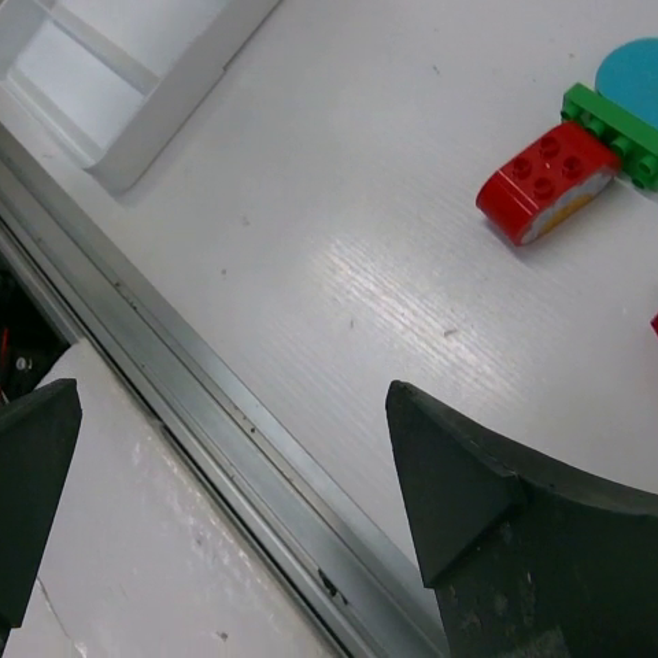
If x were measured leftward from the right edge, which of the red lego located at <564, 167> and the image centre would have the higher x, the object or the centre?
the centre
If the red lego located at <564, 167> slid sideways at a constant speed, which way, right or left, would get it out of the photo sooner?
right
